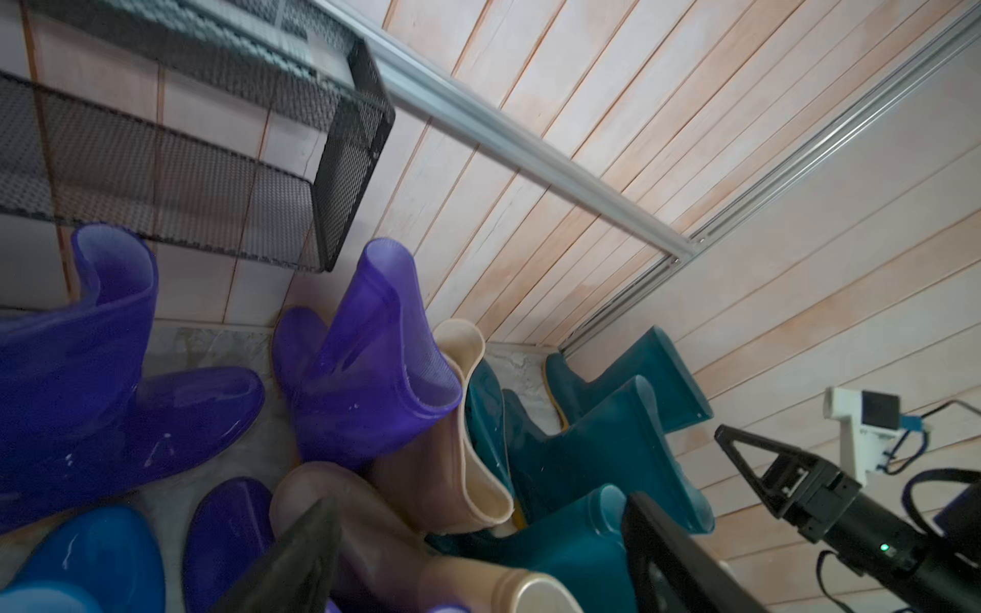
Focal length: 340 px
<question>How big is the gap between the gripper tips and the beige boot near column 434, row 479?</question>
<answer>Approximately 0.207 meters.</answer>
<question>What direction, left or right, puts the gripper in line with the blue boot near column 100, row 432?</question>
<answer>Should be left.</answer>
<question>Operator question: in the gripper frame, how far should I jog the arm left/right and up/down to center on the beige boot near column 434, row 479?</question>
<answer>Move 0.039 meters left and 0.155 meters down.</answer>
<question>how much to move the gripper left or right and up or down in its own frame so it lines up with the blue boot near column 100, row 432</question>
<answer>It's 0.275 meters left and 0.095 meters down in the gripper's frame.</answer>
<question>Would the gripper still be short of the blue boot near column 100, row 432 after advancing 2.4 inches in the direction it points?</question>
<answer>Yes.</answer>
